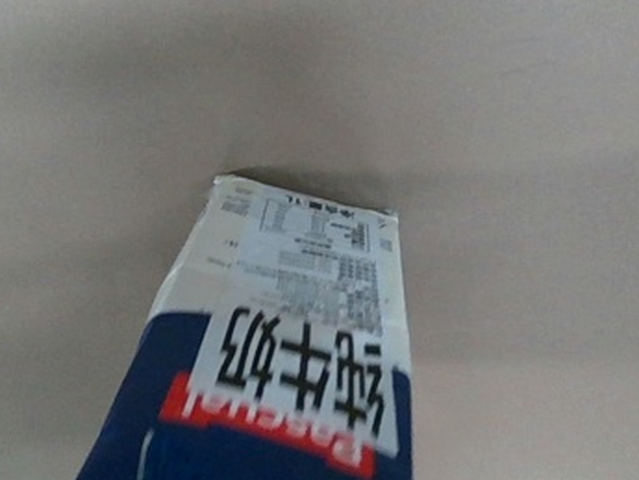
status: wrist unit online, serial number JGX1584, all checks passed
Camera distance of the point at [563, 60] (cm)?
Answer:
26.3 cm
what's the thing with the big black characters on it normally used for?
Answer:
it's used for storing and pouring milk.
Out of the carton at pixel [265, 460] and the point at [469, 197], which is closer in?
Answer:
the carton at pixel [265, 460]
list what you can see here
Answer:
there's just a milk carton against a plain greyish-beige surface.
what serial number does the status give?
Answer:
the serial number is JGX1584.
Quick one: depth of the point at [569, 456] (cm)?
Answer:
33.3 cm
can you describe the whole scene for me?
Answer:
a dark blue and white milk carton runs off the bottom of the view, with its printing turned upside down. it has a red pascual logo and a white label with large black chinese characters. behind it is just a plain greyish-beige surface.
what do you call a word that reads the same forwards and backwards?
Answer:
a palindrome
